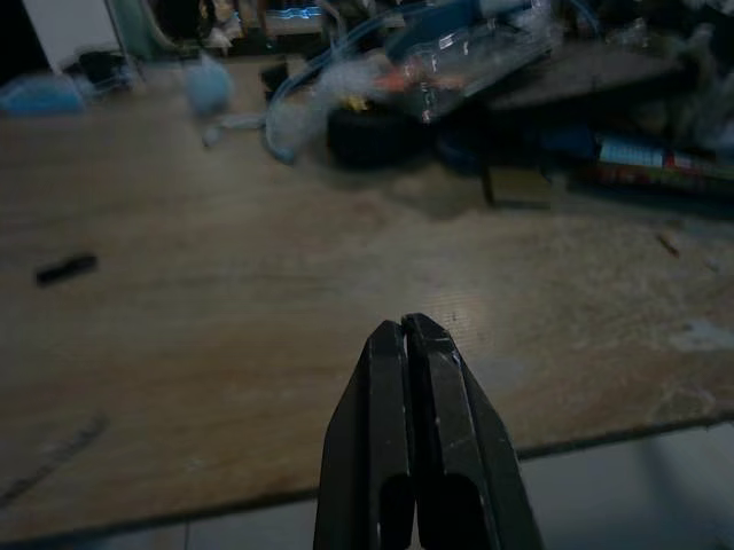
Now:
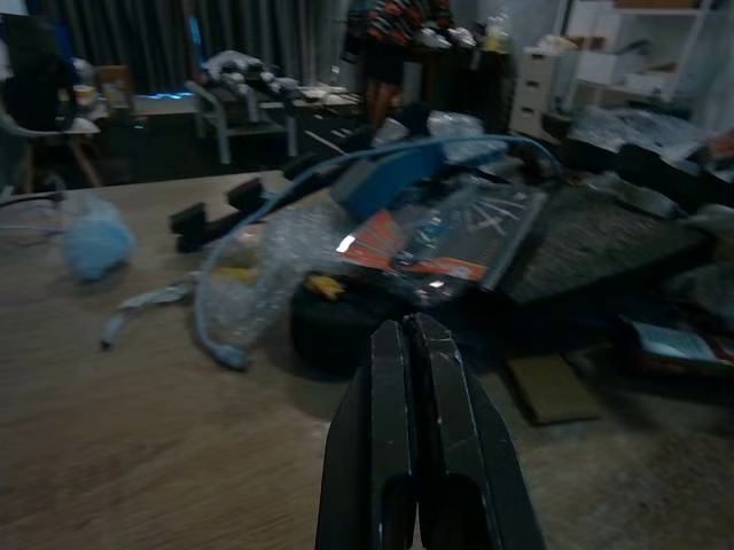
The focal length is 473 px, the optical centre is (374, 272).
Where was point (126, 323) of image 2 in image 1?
[221, 135]
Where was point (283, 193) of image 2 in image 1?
[345, 46]
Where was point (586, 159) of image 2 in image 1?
[623, 13]
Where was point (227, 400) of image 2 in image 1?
[278, 178]
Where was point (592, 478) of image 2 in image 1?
[519, 234]
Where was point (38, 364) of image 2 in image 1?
[165, 154]
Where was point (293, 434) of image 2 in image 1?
[315, 196]
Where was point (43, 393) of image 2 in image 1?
[166, 167]
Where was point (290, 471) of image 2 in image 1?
[307, 211]
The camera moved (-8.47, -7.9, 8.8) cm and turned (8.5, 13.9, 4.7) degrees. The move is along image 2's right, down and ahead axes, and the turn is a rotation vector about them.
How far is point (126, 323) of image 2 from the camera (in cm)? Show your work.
In image 1: (221, 135)
Lens distortion: small
Corrected for the turn = (221, 135) rotated by (-8.5, -13.9, -4.7) degrees = (79, 216)
Shift in y = 216 - 323 = -107 px
Pixels from centre = 216 - 272 = -56 px
Depth = (focal length * move down - pixels from centre * move ahead) / shift = (473 * (-7.9) - (-56) * 8.8) / (-107) = (-3736.7 - (-492.8)) / (-107) = -3243.9 / (-107) = 30.3 cm
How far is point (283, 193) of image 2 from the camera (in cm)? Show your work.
In image 1: (345, 46)
Lens distortion: small
Corrected for the turn = (345, 46) rotated by (-8.5, -13.9, -4.7) degrees = (215, 126)
Shift in x = 215 - 283 = -68 px
Pixels from centre = 215 - 374 = -159 px
Depth = (focal length * move right - pixels from centre * move ahead) / shift = (473 * (-8.47) - (-159) * 8.8) / (-68) = (-4006.31 - (-1399.2)) / (-68) = -2607.11 / (-68) = 38.3 cm
